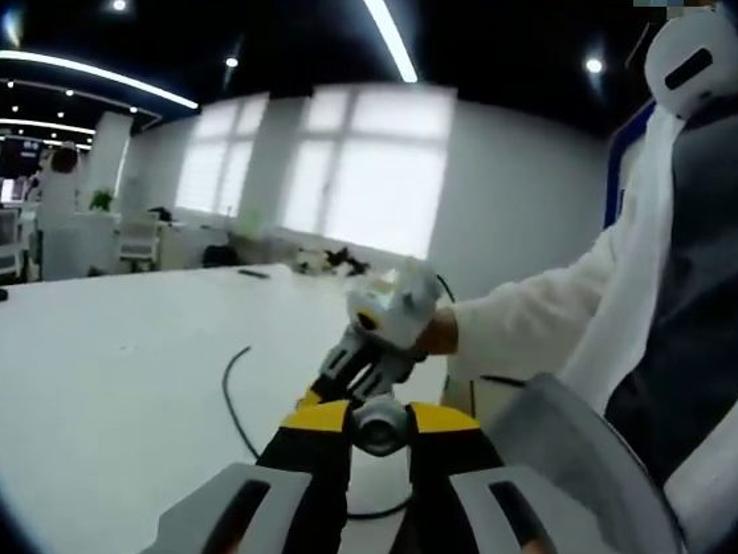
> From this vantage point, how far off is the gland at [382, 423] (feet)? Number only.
0.3
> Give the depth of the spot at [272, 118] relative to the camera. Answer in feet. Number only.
9.3
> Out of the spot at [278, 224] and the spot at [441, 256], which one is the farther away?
spot at [278, 224]
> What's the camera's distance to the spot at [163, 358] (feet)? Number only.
1.5
